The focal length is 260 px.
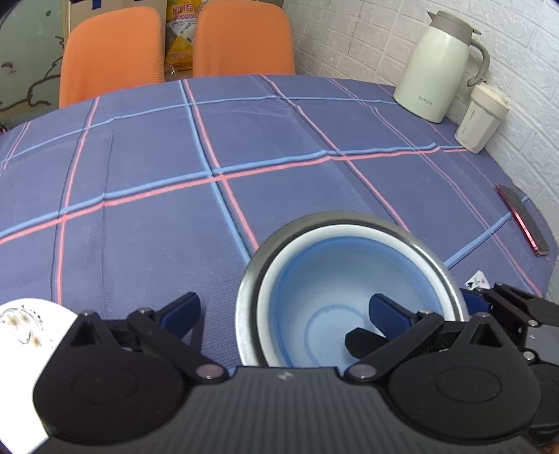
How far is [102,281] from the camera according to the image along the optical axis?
0.14 m

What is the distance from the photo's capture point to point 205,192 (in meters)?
0.21

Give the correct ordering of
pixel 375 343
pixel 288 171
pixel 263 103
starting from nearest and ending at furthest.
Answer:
pixel 375 343 < pixel 288 171 < pixel 263 103

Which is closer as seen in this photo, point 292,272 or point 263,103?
point 292,272

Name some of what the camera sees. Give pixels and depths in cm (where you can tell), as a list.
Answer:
- blue bowl [335,279]: 15.0 cm
- bench [147,210]: 19.1 cm
- patterned plate [24,325]
- steel bowl [250,279]: 12.0 cm

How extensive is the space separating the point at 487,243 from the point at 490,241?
1.2 centimetres

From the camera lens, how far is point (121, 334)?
7.6 cm

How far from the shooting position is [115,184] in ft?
0.66

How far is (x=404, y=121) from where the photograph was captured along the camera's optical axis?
0.42 metres

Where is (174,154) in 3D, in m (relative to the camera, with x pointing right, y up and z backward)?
(-0.116, 0.080, -0.241)

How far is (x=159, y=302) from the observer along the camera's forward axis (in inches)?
5.84

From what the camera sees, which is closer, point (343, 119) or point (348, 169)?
point (348, 169)

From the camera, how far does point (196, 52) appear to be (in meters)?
0.65

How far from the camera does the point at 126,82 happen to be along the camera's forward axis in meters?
0.58

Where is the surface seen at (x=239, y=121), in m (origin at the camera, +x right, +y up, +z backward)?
(-0.061, 0.139, -0.302)

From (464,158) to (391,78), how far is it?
0.39 metres

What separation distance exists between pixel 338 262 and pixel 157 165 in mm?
194

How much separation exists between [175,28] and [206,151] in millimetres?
1024
